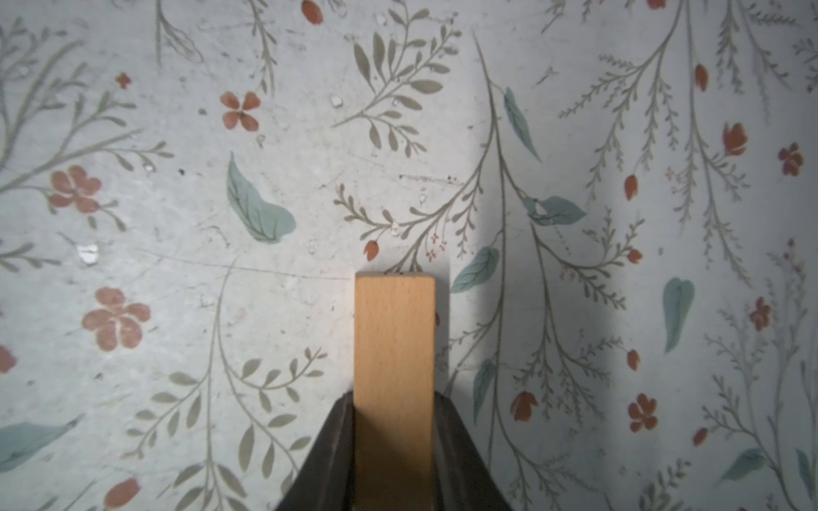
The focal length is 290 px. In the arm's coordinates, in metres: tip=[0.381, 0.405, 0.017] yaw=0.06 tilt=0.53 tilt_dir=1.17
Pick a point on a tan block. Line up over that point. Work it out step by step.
Tan block: at (393, 337)
Going straight down, the gripper lands at: (398, 414)
Gap right in the picture: about -0.003 m
Gap up in the picture: about 0.026 m
Picture right, in the arm's axes = (cos(yaw), sin(yaw)) = (cos(0.06), sin(0.06)) = (0.998, 0.060)
Picture up, in the arm's axes = (-sin(yaw), cos(yaw)) = (-0.060, 0.998)
Move = gap right * picture right + gap up * picture up = -0.003 * (0.998, 0.060) + 0.026 * (-0.060, 0.998) = (-0.005, 0.026) m
New position = tip + move = (0.381, 0.405) + (-0.005, 0.026) = (0.376, 0.431) m
Distance to move = sqrt((-0.005)^2 + 0.026^2) = 0.026 m
Lined up to begin with (within 0.02 m)? 0.026 >= 0.02, so no
